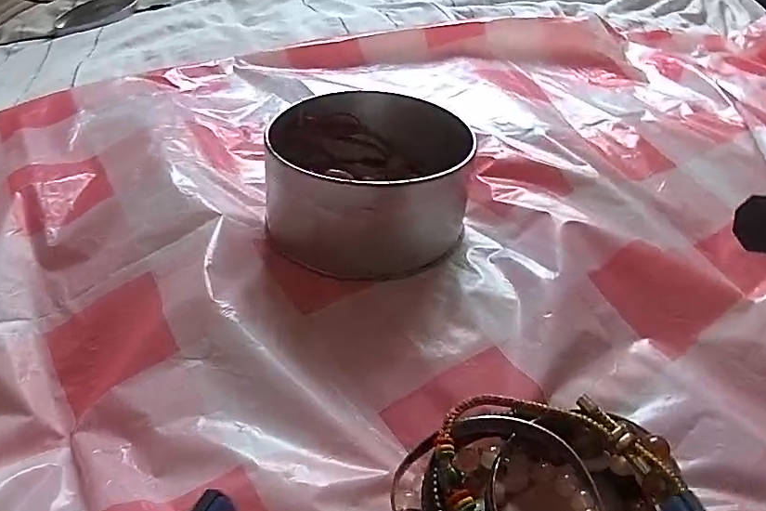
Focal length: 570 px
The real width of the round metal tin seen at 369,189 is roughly 87 mm.
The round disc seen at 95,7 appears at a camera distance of 473 mm.
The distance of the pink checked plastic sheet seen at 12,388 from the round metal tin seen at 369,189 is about 165 mm.
